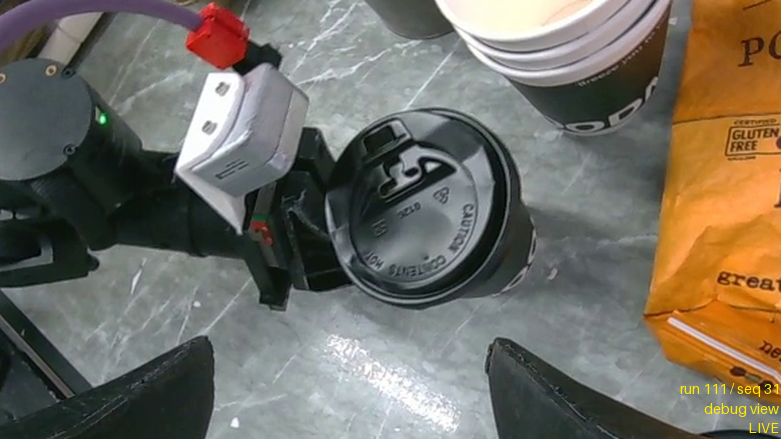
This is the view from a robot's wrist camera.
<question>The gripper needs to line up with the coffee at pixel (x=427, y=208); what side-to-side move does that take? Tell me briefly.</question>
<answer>2.7 centimeters to the right, approximately.</answer>
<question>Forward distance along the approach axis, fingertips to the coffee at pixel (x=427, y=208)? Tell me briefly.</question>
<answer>7.2 centimeters from the fingertips.</answer>
